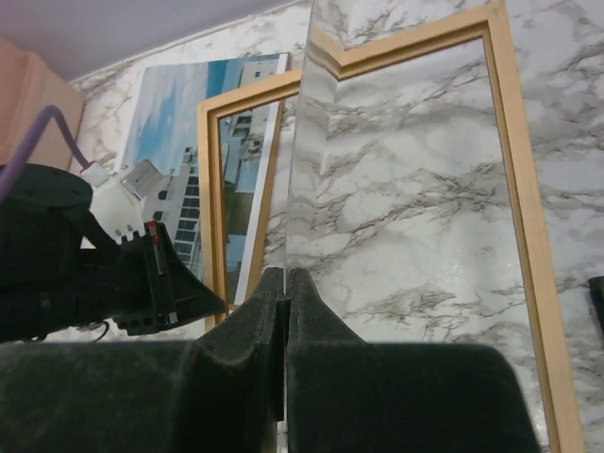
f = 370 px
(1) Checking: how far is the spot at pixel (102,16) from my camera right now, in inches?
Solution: 24.5in
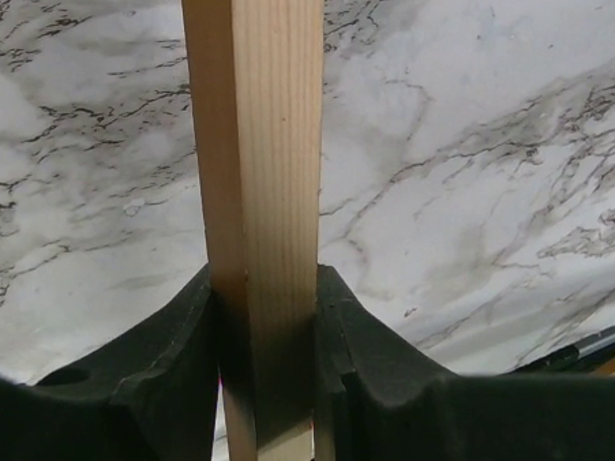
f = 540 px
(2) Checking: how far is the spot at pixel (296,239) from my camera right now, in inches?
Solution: 3.7in
